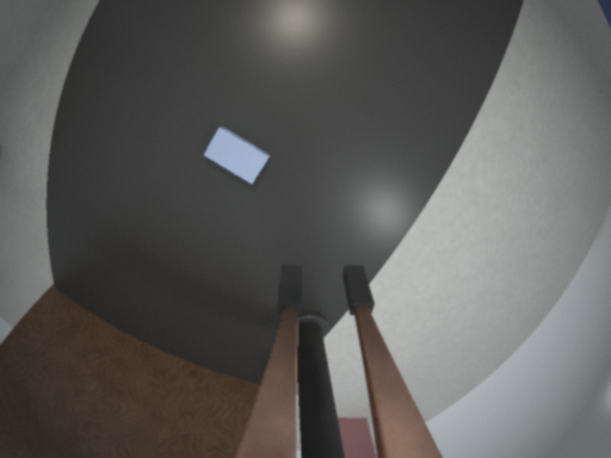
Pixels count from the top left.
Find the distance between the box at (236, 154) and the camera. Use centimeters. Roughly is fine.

~33 cm

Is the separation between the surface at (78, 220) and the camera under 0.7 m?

yes

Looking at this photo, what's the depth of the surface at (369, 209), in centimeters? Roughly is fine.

~41 cm

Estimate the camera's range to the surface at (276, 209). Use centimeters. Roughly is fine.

~40 cm

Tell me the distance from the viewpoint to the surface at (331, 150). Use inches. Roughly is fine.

~14 in

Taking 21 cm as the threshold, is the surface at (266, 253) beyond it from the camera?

yes

